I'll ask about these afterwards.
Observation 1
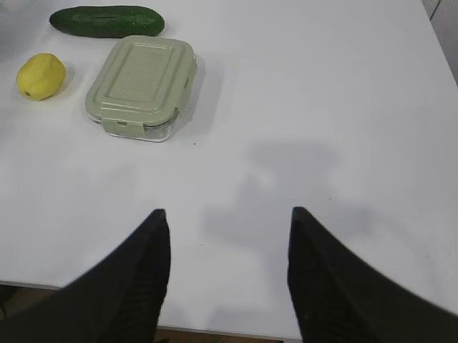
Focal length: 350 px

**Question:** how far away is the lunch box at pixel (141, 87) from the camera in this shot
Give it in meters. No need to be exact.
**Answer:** 0.40

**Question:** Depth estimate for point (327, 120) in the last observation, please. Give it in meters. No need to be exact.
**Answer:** 0.45

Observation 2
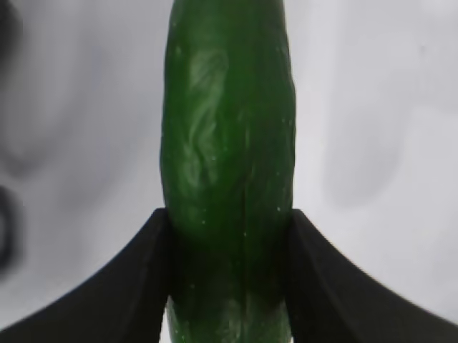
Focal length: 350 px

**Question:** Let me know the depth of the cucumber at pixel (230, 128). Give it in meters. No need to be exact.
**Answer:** 0.09

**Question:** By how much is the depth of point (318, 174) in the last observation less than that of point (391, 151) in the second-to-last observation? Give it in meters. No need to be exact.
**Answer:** 0.16

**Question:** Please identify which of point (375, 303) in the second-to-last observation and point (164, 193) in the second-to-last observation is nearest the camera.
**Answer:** point (375, 303) in the second-to-last observation

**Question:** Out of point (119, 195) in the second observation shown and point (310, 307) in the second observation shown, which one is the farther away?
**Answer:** point (119, 195) in the second observation shown

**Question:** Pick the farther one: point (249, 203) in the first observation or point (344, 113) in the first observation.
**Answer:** point (344, 113) in the first observation

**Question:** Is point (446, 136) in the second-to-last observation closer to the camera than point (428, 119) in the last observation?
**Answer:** no

